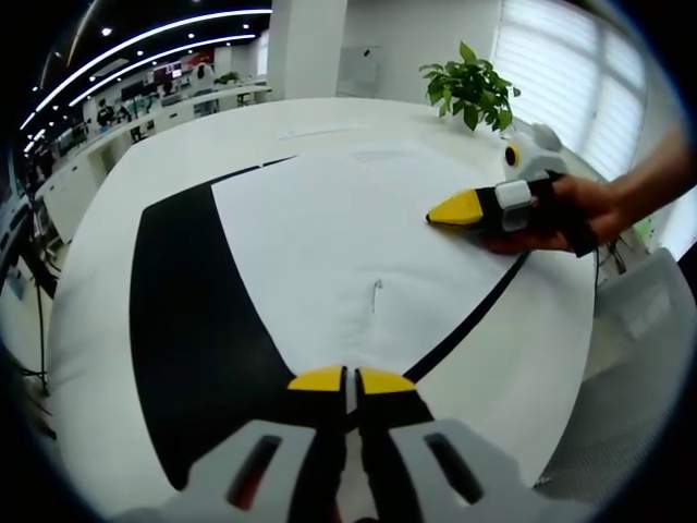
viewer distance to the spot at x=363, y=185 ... 26 cm
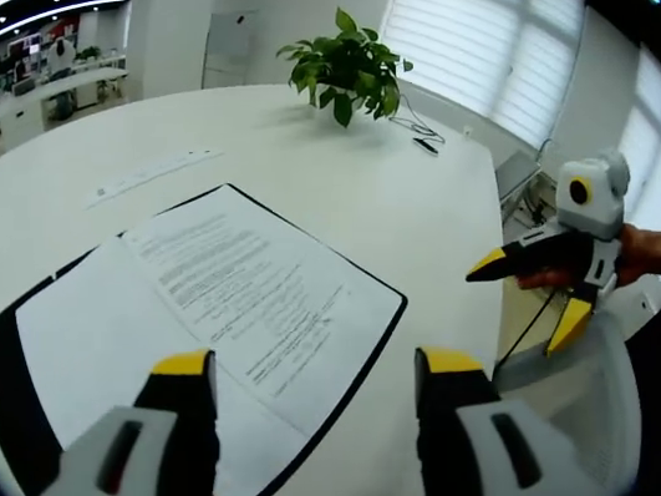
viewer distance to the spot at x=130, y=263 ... 23 cm
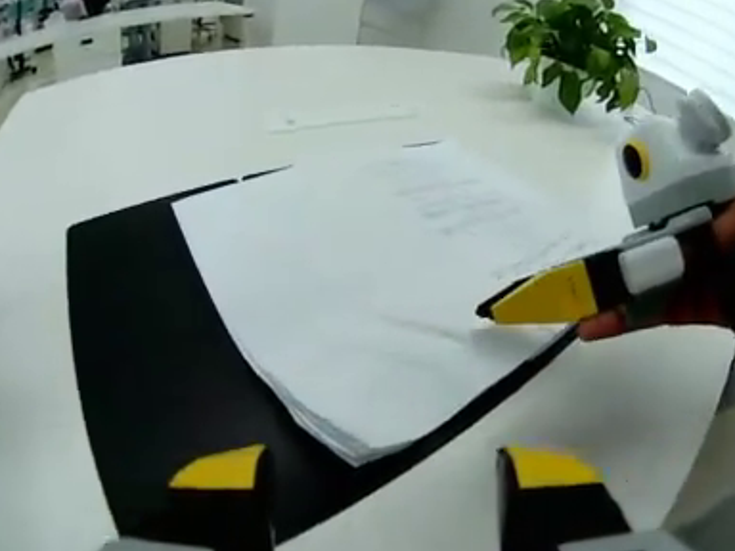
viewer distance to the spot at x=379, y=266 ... 31 cm
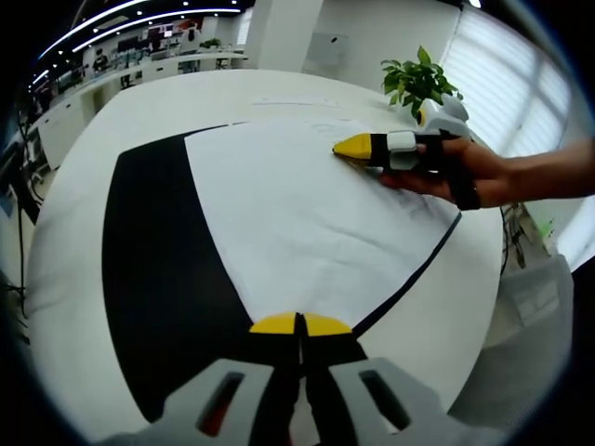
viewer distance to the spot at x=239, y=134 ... 25 cm
